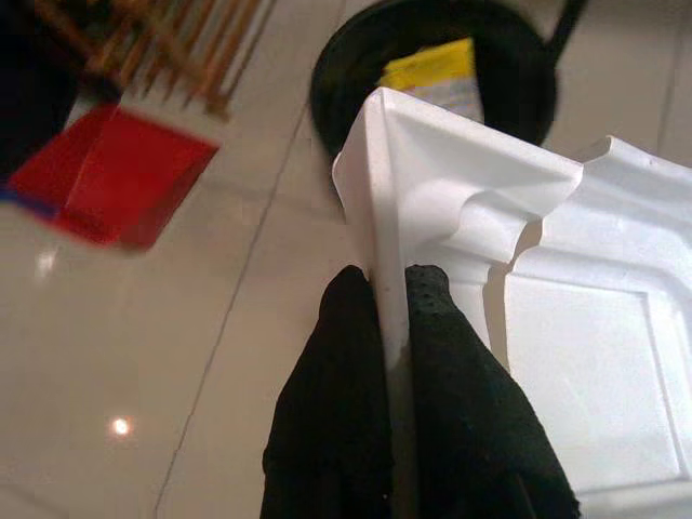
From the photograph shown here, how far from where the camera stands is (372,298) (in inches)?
2.98

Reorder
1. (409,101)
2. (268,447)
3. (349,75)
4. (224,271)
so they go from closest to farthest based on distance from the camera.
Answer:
(268,447) → (409,101) → (349,75) → (224,271)

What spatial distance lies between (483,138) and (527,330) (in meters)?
0.074

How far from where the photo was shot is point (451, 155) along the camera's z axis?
0.326 feet

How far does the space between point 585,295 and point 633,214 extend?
0.107ft

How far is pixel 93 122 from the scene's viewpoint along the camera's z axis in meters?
0.810

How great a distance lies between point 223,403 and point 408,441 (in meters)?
0.632

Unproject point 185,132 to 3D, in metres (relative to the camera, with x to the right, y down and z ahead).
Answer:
(-0.292, -0.229, 0.786)

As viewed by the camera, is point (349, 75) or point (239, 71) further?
point (239, 71)

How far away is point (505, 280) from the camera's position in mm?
146

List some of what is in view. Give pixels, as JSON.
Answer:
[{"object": "white foam container", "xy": [518, 325]}]

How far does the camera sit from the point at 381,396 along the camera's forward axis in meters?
0.060

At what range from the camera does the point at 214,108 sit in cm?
75.8

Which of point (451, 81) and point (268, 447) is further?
point (451, 81)

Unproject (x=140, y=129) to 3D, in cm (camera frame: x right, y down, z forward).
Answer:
(-38.1, -24.0, 80.3)

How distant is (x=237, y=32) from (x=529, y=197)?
2.615 ft

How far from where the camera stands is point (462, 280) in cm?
13.4

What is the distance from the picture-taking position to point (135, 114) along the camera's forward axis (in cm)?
81.4
